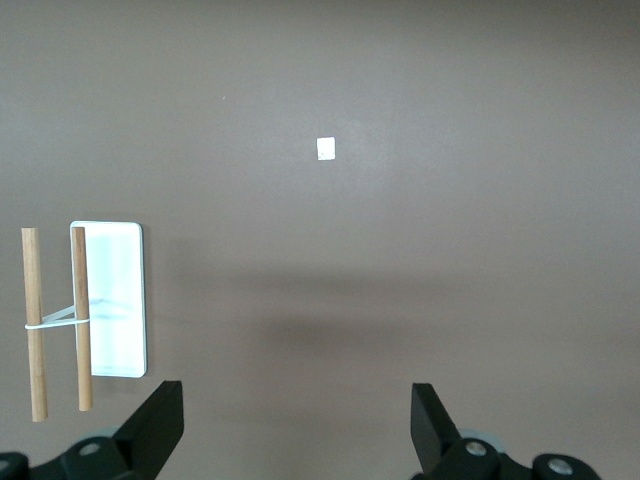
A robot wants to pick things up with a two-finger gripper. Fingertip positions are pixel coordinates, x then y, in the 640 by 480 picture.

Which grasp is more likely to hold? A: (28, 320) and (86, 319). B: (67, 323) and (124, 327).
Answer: A

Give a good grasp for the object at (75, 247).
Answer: [[67, 339], [68, 302]]

